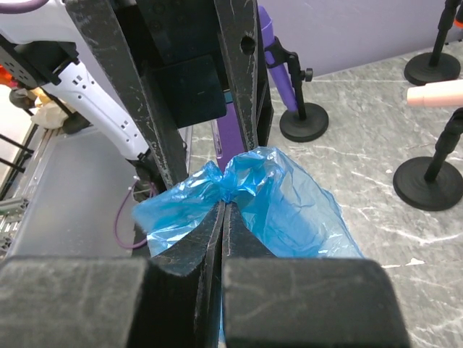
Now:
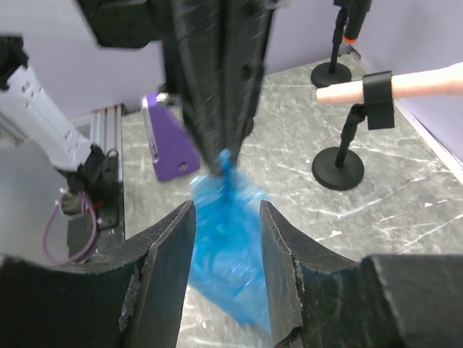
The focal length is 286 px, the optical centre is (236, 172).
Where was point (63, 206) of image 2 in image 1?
[134, 193]
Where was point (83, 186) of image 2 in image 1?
[149, 176]
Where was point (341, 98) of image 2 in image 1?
[440, 101]
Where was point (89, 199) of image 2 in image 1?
[156, 188]
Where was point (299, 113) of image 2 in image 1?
[385, 113]
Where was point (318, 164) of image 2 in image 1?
[402, 176]
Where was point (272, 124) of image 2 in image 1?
[350, 124]
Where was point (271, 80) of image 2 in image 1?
[355, 74]
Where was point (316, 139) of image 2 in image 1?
[403, 146]
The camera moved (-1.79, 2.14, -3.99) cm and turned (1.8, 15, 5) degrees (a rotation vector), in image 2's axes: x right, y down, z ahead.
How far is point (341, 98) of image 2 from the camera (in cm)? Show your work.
In image 1: (440, 101)
Lens distortion: small
Corrected for the turn = (440, 101) rotated by (-1.8, -15, -5) degrees = (337, 107)
Shift in y = 107 - 98 = 9 px, too small to triangulate
Estimated depth ≈ 45.3 cm
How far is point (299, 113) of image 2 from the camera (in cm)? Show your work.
In image 1: (385, 113)
Lens distortion: small
Corrected for the turn = (385, 113) rotated by (-1.8, -15, -5) degrees = (294, 119)
Shift in y = 119 - 113 = 6 px, too small to triangulate
Estimated depth ≈ 74.1 cm
